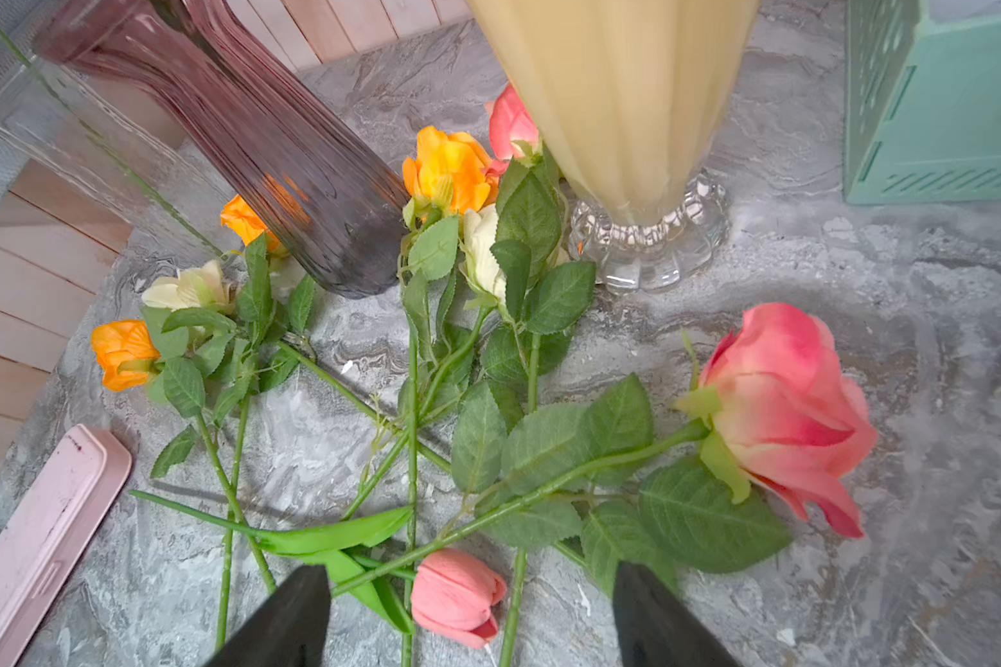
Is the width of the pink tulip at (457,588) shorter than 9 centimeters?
yep

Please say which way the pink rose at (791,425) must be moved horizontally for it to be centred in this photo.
left

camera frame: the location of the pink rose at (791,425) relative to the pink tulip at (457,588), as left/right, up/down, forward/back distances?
right: 12.8 centimeters, up: 8.3 centimeters, back: 4.6 centimeters

